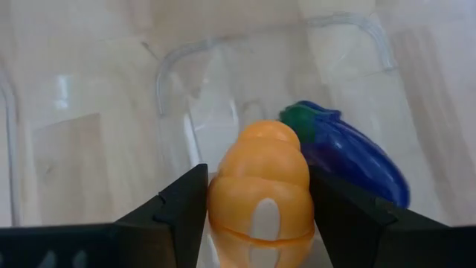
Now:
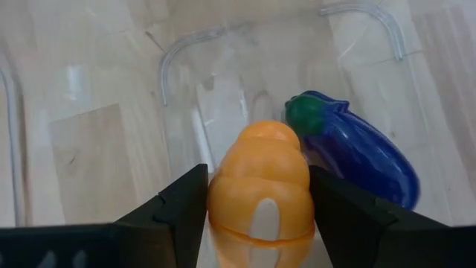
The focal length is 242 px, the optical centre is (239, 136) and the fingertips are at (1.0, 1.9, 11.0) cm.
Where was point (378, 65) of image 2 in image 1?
[367, 77]
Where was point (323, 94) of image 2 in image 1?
[316, 104]
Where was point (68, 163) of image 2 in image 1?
[46, 172]
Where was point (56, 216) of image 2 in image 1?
[34, 222]
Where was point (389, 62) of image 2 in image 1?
[377, 74]
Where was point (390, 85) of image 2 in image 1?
[378, 97]
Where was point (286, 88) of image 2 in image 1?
[275, 99]
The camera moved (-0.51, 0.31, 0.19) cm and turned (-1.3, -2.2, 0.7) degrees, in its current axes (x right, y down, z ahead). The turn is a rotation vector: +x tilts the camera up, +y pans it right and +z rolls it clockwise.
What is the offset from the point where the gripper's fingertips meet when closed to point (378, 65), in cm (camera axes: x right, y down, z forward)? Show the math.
Same point in image 1: (367, 77)
Lens distortion: too large to triangulate
Estimated depth ≈ 13.3 cm
Right of the camera = (x - centre x) · depth / focal length = (378 - 239) · 13.3 / 242 = 7.6 cm
Down from the camera = (y - centre y) · depth / focal length = (65 - 136) · 13.3 / 242 = -3.9 cm
Offset = (right, down, depth) - fingertips = (7.6, -3.9, 13.3) - (1.0, 1.9, 11.0) = (6.6, -5.8, 2.3) cm
Between the fingers? no
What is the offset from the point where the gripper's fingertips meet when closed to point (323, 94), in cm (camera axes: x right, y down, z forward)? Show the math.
Same point in image 1: (316, 104)
Lens distortion: small
Without the rotation = (316, 104) rotated by (1.3, 2.2, -0.7) degrees = (326, 97)
Disparity in x = 326 - 323 = 3 px, too small to triangulate
Estimated depth ≈ 12.3 cm
Right of the camera = (x - centre x) · depth / focal length = (323 - 239) · 12.3 / 242 = 4.3 cm
Down from the camera = (y - centre y) · depth / focal length = (94 - 136) · 12.3 / 242 = -2.1 cm
Offset = (right, down, depth) - fingertips = (4.3, -2.1, 12.3) - (1.0, 1.9, 11.0) = (3.3, -4.0, 1.3) cm
Between the fingers? no
